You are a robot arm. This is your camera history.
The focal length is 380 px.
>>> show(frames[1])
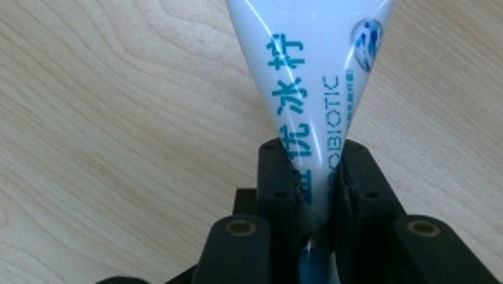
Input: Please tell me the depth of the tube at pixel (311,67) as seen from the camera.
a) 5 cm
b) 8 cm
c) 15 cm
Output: b
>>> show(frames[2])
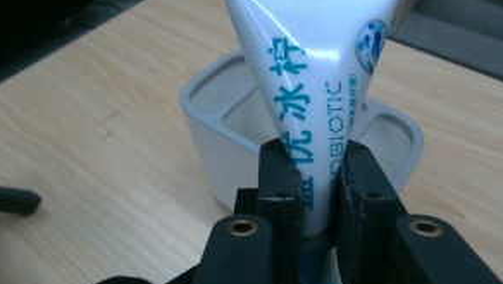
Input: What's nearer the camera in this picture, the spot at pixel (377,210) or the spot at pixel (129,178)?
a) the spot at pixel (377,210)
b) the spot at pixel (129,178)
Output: a
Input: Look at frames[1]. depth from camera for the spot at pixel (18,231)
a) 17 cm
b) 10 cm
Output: a
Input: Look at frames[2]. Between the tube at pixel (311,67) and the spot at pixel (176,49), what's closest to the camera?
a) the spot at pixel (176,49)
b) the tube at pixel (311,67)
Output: b
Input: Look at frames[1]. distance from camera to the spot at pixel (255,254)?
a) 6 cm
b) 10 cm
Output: a
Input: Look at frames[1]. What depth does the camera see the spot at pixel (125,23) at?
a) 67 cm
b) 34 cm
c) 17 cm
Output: c
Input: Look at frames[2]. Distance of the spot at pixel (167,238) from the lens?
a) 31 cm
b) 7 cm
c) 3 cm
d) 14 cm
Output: a
